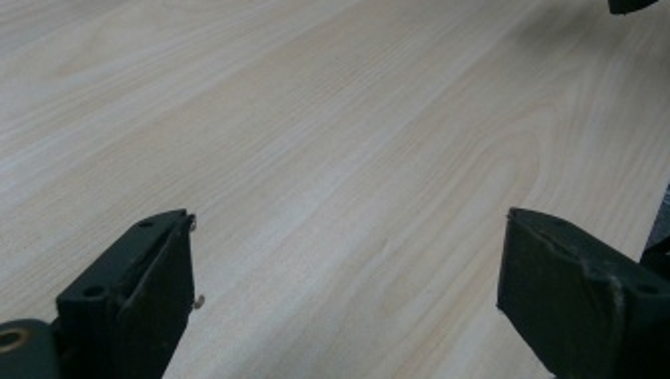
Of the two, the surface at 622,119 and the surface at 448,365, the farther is the surface at 622,119.
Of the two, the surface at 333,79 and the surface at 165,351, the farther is the surface at 333,79.
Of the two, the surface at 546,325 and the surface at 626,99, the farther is the surface at 626,99.
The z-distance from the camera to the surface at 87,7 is 23 cm.
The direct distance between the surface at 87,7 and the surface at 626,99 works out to 30 cm.
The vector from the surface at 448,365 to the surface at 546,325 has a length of 6 cm.
